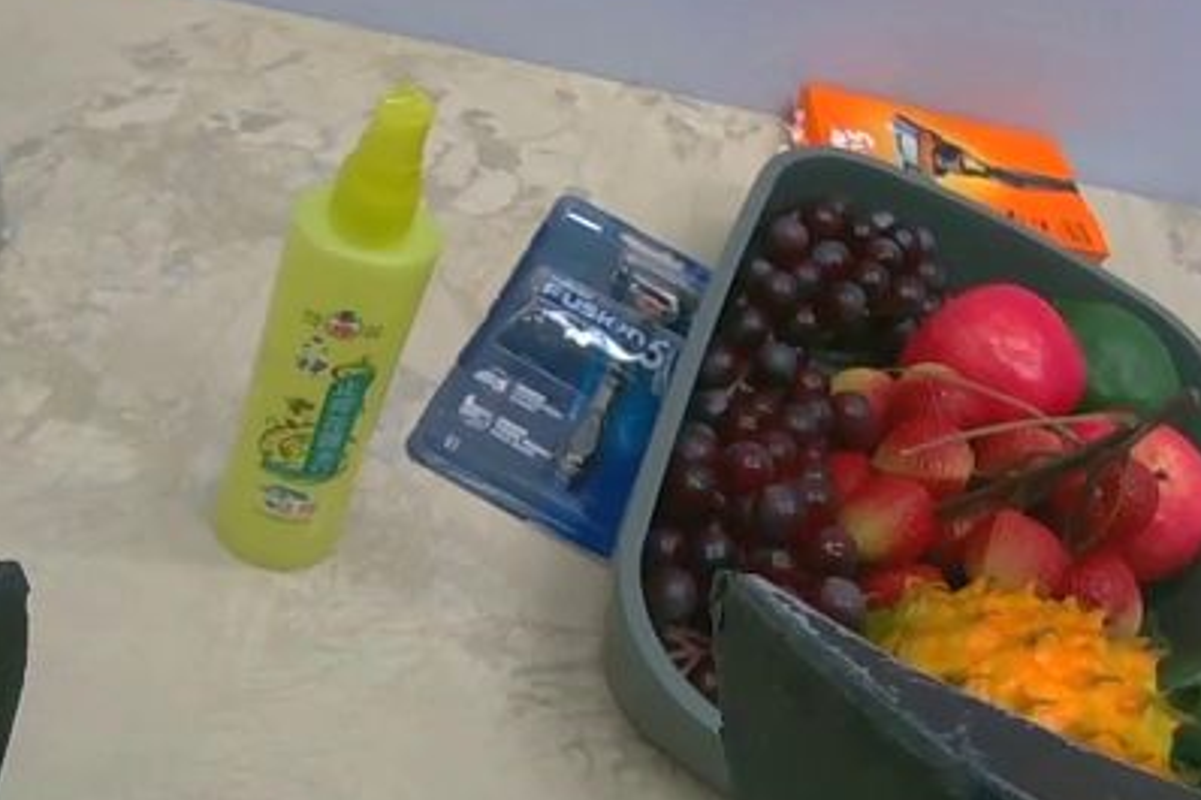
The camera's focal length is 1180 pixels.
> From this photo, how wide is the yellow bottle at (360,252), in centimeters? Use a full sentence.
Side to side, the width of the yellow bottle at (360,252) is about 3.9 cm.
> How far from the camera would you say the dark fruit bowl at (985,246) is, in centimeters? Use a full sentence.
The dark fruit bowl at (985,246) appears at a camera distance of 59.9 cm.
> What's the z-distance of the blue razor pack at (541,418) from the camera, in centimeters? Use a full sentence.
In camera coordinates, the blue razor pack at (541,418) has a depth of 52.1 cm.
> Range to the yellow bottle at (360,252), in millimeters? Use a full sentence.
The range from the camera to the yellow bottle at (360,252) is 322 mm.
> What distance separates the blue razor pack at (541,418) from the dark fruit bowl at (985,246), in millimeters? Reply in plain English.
Straight-line distance, the blue razor pack at (541,418) to the dark fruit bowl at (985,246): 263 mm.
